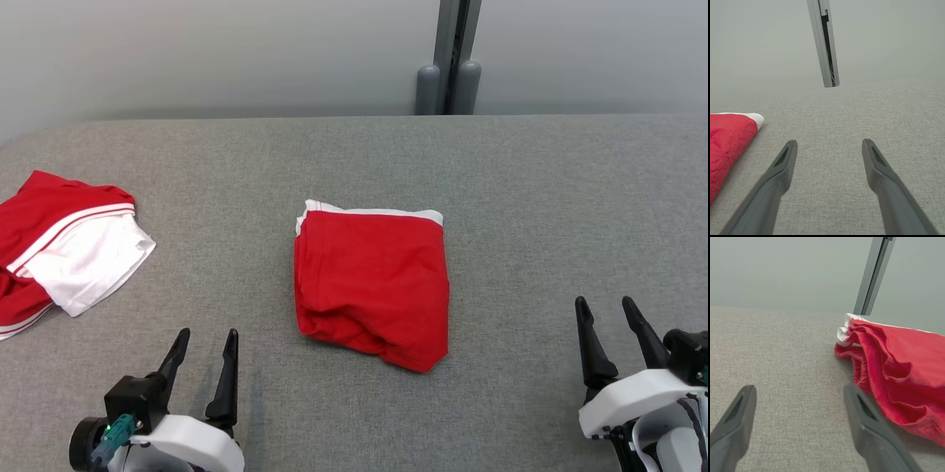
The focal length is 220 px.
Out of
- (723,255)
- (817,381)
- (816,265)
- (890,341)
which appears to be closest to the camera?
(890,341)

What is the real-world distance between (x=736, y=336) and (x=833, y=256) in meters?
0.421

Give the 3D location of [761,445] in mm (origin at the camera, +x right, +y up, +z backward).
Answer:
(-49, -69, -162)

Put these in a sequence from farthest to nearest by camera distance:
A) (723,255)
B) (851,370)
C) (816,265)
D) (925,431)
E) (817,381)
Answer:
1. (816,265)
2. (723,255)
3. (851,370)
4. (817,381)
5. (925,431)

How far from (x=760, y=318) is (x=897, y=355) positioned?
9.08 inches

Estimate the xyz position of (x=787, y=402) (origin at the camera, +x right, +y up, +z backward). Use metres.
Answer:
(-0.037, -0.044, -0.199)

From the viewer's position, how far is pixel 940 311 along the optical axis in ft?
2.556

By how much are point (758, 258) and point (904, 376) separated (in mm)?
526

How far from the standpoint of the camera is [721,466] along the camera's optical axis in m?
0.064

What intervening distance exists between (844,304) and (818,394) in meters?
0.518

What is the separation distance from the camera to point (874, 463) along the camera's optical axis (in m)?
0.073

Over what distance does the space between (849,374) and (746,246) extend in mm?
470

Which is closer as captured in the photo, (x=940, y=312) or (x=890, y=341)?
(x=890, y=341)

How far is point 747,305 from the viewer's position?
2.049 ft

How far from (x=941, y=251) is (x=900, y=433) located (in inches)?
25.13

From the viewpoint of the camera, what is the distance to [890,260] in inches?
25.53

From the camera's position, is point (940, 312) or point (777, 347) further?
point (940, 312)

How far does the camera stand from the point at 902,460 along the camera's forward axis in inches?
2.63

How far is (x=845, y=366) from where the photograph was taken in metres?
0.259

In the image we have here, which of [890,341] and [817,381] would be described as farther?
[817,381]

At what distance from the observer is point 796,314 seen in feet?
1.247

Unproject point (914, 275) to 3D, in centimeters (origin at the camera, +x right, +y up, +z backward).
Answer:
(25.5, 23.4, -68.6)

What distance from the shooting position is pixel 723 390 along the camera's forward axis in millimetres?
196
